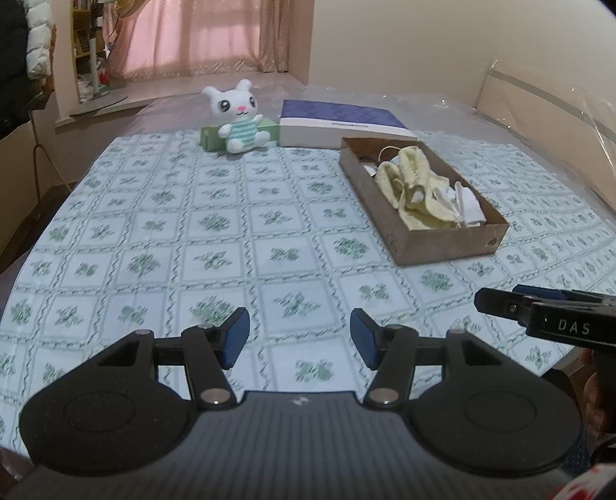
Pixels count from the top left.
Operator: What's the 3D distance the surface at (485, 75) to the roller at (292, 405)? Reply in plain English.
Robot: I can't find the roller in this picture.
Operator: Checking: how far is the white plush rabbit from my camera right now? Reply in plain English.
Robot: I'd estimate 0.603 m.
Operator: Give a pixel on the flat blue-topped box, and its distance along the optical axis in m.
Robot: (338, 123), 0.689 m
Operator: The surface at (167, 239) is how far from the camera? Reply in plain English.
Robot: 0.401 m from the camera.
